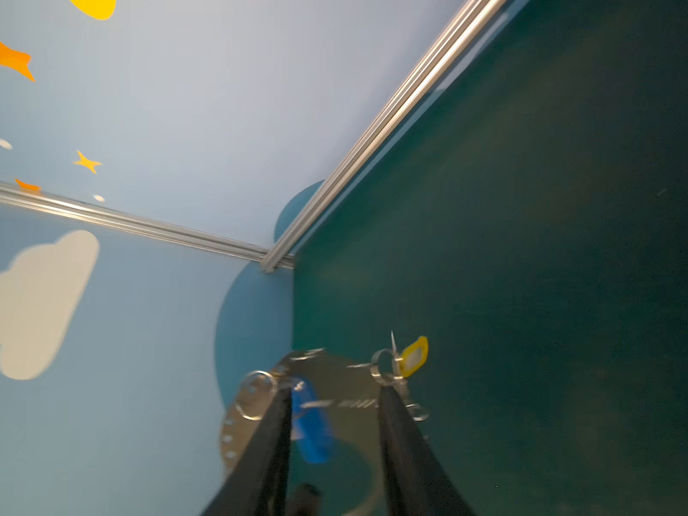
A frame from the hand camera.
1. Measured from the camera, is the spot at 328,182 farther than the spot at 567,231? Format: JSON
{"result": true}
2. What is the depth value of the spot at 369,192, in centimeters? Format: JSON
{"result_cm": 63.8}
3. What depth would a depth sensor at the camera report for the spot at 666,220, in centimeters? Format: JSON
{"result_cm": 24.8}
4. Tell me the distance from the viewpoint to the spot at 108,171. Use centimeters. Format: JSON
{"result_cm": 60.9}
